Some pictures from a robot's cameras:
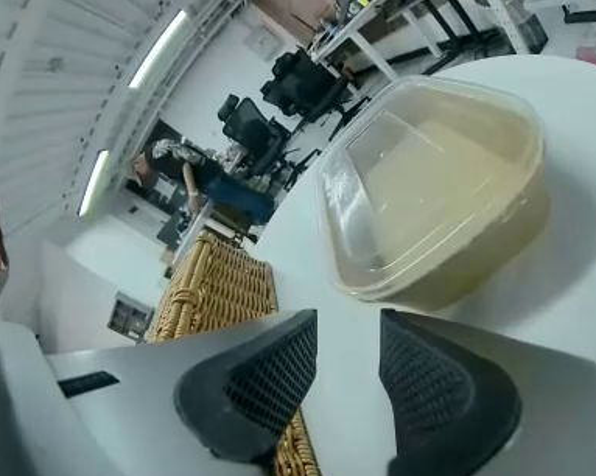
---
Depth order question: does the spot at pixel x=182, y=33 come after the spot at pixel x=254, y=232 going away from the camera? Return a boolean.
true
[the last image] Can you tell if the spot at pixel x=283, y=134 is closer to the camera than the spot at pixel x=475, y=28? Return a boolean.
false
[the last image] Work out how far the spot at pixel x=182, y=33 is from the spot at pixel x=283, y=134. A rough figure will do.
2.9 m
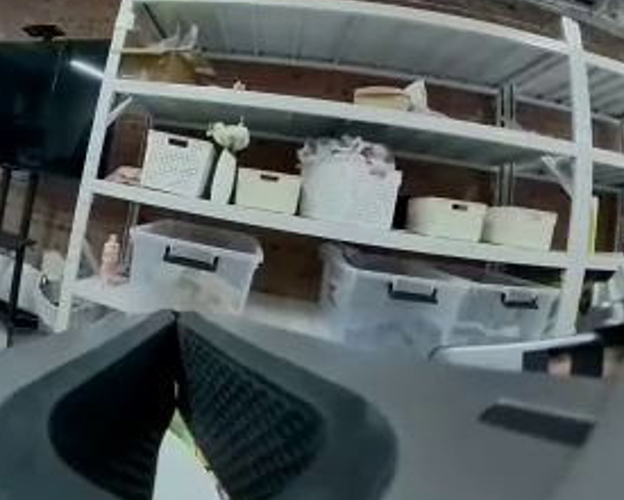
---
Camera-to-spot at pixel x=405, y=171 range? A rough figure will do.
2.0 m
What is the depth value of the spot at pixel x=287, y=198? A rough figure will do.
1.3 m
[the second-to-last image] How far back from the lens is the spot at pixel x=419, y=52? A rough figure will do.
1.7 m
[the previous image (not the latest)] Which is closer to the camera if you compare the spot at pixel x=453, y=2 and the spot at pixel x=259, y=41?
the spot at pixel x=453, y=2
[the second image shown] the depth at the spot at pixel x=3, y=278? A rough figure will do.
1.6 m
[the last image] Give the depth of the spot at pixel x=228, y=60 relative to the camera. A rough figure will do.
1.7 m
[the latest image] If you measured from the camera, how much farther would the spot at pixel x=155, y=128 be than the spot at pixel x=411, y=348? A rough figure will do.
0.3 m
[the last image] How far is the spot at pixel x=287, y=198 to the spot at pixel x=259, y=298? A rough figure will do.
0.6 m
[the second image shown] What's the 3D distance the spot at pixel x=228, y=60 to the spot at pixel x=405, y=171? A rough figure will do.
1.2 m
